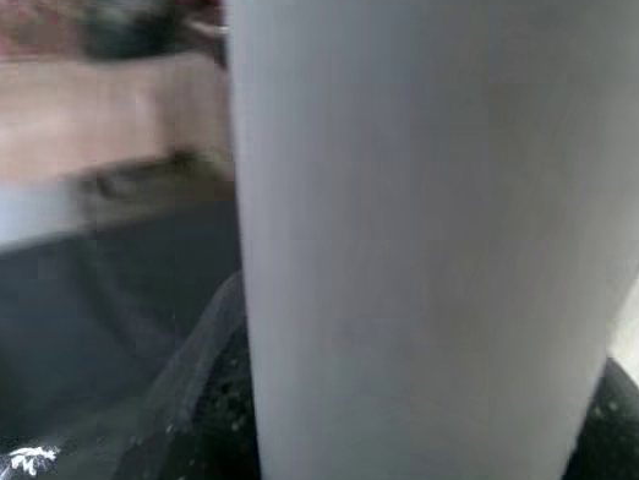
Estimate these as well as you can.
Tell me the distance from the camera to point [524, 254]. I need it in mm. No need to be exact.

50 mm.

Please tell me the depth of point [637, 164] as seen from the camera. I need it in mm. No need to be exact.

48 mm.

I'd like the distance from the camera to point [284, 440]. I need it in mm. No need to be exact.

59 mm.

Between point [595, 5] and point [170, 376], which is nearer the lens?

Point [595, 5].

What distance separates point [637, 164] from point [595, 5] in mm? No need to be exact.

17 mm.

What's the distance from my viewpoint to point [440, 172] in mm? No need to be exact.

47 mm.

What's the depth of point [249, 382] in this frame in mm? No need to be exact.

62 mm.

